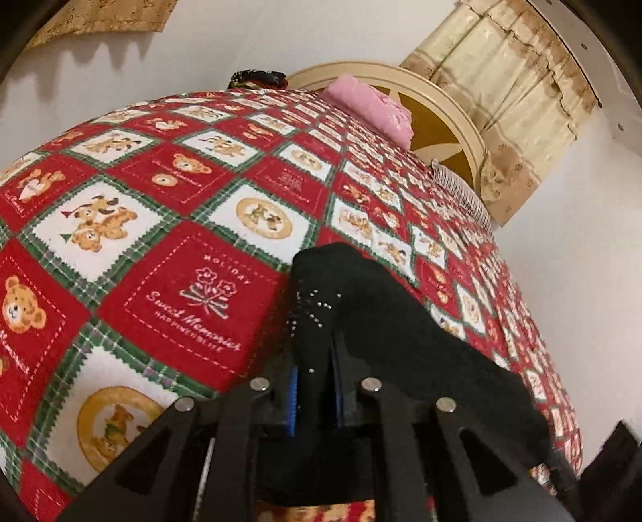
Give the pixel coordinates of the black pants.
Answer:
[385, 321]

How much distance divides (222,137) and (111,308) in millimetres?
266

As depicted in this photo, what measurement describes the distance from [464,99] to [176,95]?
72.53 inches

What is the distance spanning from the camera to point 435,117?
51.44 inches

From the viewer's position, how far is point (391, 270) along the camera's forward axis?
10.90 inches

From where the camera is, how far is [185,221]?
6.22 inches

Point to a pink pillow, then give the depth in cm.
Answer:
(373, 109), 107.7 cm

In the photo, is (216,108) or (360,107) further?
(360,107)

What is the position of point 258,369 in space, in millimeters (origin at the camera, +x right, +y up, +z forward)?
(-31, -53, 126)

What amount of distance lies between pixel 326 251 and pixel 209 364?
115mm

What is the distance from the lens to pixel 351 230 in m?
0.28

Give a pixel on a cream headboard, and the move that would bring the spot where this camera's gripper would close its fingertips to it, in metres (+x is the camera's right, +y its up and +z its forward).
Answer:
(454,117), offset (0.991, 1.144, 1.135)

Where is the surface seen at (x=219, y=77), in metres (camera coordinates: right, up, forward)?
(-0.677, 1.402, 1.241)

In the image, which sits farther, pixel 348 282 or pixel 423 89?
pixel 423 89

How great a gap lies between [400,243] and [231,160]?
250 mm

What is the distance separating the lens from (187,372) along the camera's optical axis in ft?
0.34

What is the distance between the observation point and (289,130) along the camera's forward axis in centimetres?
41.1

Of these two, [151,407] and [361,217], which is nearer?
[151,407]

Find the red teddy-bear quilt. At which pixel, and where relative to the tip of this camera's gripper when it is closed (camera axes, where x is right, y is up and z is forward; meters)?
(193,289), offset (-0.071, 0.025, 0.001)

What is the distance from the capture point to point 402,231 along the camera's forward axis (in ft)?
1.22

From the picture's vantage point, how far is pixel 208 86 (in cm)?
121.1
